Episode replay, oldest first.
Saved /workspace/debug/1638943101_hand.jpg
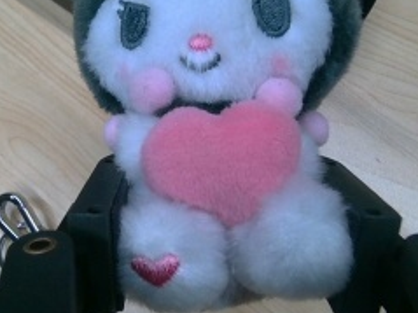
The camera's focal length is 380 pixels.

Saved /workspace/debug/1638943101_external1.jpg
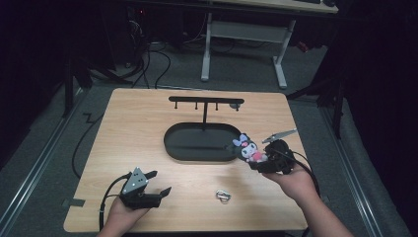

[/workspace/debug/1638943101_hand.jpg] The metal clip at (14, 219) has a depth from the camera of 21.8 centimeters.
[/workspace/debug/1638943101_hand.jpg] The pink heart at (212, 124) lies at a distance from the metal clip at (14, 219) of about 18.6 centimeters.
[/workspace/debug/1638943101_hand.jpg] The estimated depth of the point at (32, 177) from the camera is 22.5 centimeters.
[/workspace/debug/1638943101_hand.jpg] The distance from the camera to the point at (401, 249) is 7.3 centimeters.
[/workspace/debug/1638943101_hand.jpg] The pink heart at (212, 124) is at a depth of 8.0 centimeters.
